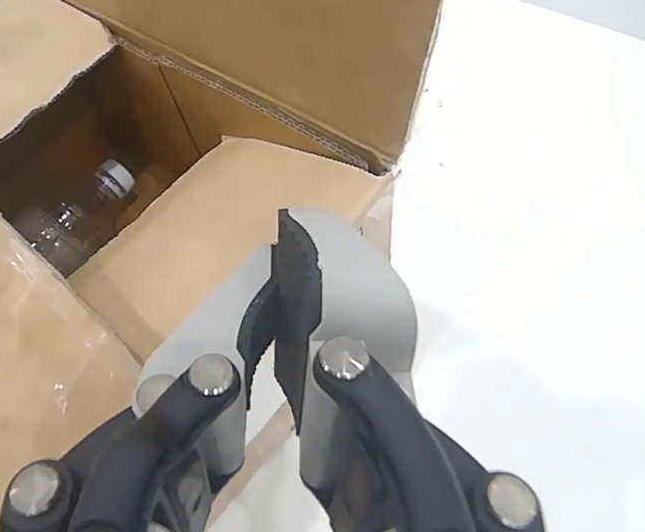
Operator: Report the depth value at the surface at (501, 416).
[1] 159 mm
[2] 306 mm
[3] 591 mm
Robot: [2] 306 mm
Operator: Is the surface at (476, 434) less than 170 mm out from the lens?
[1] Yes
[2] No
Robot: [2] No
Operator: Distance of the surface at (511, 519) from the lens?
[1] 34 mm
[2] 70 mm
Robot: [2] 70 mm
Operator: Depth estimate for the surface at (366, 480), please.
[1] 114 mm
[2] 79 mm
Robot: [2] 79 mm
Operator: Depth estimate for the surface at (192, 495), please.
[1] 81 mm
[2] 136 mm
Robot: [1] 81 mm
